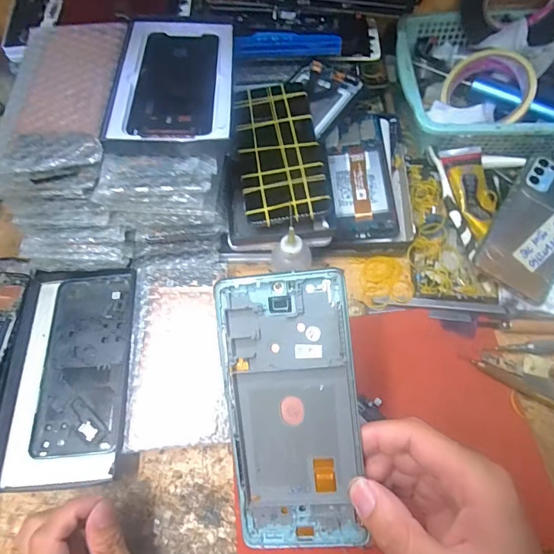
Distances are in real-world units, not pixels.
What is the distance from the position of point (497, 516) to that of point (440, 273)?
24.7 cm

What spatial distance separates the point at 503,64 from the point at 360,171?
0.21 m

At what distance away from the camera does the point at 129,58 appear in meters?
0.34

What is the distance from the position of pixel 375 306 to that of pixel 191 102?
0.25 metres

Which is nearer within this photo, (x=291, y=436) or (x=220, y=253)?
(x=291, y=436)

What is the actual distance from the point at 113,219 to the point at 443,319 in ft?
1.07

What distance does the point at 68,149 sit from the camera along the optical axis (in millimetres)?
306

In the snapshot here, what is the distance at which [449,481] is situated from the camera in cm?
20.5

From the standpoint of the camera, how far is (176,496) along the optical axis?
328mm

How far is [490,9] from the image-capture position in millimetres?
445

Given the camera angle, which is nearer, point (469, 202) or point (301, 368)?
point (301, 368)

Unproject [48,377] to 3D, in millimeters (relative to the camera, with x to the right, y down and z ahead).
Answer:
(-205, 90, 353)

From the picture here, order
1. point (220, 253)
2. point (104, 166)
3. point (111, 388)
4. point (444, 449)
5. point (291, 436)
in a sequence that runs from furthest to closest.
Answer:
point (220, 253) → point (111, 388) → point (104, 166) → point (291, 436) → point (444, 449)

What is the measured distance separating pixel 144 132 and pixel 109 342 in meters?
0.19

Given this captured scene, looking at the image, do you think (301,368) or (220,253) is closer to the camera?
(301,368)

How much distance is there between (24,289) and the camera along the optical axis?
1.270ft

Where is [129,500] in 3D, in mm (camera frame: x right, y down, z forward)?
(-124, 187, 329)

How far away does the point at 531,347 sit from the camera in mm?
357

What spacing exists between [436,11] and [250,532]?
557 millimetres

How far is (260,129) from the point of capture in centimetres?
38.4

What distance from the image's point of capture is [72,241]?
0.36m

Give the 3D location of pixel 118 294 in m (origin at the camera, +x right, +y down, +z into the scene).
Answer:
(-0.158, 0.018, 0.392)

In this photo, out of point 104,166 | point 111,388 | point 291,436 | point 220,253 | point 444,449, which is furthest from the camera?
point 220,253
